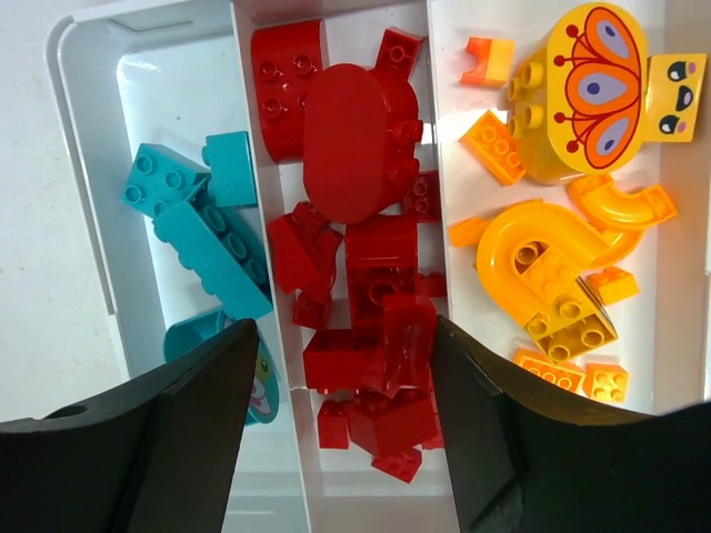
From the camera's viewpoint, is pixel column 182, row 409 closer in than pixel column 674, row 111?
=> yes
